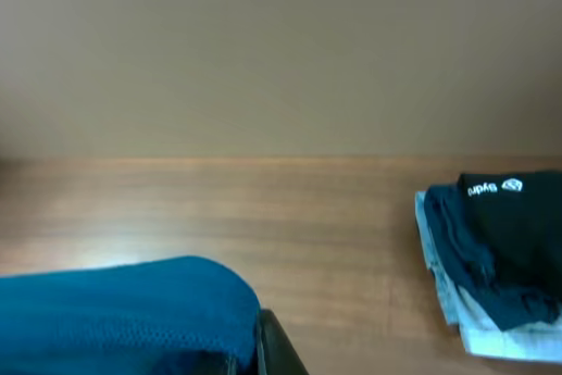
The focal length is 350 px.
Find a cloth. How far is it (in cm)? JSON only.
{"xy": [515, 304], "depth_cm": 44.6}
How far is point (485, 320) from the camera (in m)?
0.471
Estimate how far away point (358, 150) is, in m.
0.778
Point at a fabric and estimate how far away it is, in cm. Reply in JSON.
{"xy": [537, 221], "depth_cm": 46.0}
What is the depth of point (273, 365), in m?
0.062
